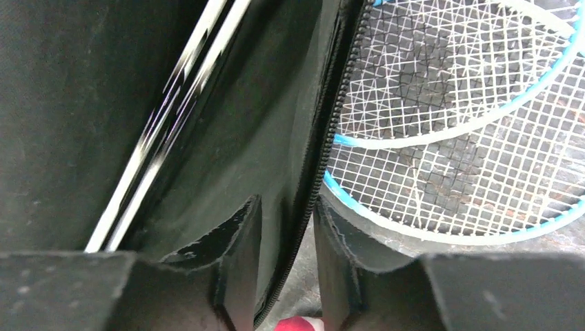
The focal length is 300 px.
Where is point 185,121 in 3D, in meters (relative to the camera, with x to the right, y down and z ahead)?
(-0.085, -0.037, 0.240)

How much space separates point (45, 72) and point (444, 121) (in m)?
0.30

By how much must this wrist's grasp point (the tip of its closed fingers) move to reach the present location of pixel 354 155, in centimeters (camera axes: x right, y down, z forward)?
(5.4, -2.6, 9.5)

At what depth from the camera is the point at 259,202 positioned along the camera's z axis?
128 millimetres

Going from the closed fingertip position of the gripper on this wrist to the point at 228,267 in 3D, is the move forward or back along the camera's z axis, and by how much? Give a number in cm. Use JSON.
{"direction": "back", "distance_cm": 8.3}

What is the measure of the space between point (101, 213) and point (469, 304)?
28.3 cm

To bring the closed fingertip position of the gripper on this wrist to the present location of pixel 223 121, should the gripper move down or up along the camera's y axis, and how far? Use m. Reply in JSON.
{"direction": "up", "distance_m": 0.053}

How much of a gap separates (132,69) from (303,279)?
0.22 m

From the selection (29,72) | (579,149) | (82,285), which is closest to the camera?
(82,285)

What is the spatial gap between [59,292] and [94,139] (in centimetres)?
23.8

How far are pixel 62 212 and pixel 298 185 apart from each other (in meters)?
0.22

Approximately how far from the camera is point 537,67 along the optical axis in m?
0.23

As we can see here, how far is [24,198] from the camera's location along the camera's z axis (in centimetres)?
23.1

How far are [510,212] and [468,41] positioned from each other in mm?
140

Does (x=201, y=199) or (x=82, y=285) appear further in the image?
(x=201, y=199)

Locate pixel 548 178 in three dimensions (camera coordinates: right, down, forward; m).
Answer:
(0.203, 0.010, 0.233)

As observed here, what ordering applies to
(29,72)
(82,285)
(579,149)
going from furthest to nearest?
(579,149)
(29,72)
(82,285)

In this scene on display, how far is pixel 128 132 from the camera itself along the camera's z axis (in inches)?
9.24

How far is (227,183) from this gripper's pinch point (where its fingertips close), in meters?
0.11

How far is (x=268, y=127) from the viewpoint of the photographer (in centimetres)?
23.2

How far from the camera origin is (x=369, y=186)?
0.802 ft

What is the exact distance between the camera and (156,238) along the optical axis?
26.0 centimetres

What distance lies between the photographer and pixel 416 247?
0.25 meters

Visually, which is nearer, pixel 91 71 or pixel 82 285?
pixel 82 285

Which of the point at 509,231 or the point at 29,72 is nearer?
the point at 29,72

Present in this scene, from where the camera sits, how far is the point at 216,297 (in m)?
0.05

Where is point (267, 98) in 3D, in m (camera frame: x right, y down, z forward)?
(-0.018, -0.052, 0.229)
